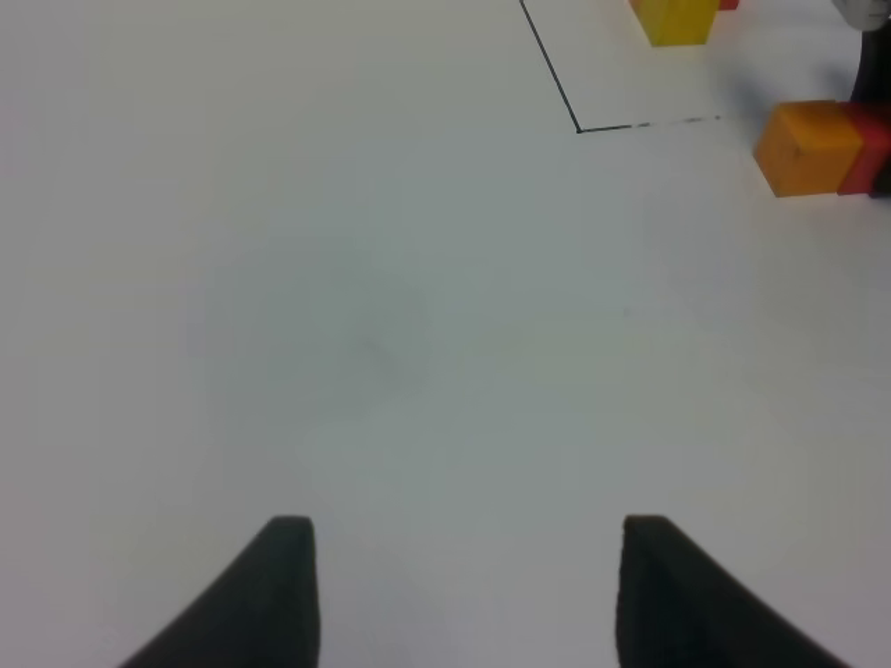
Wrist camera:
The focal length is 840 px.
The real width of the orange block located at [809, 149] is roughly 62 mm.
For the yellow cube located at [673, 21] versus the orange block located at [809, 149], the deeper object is the yellow cube.
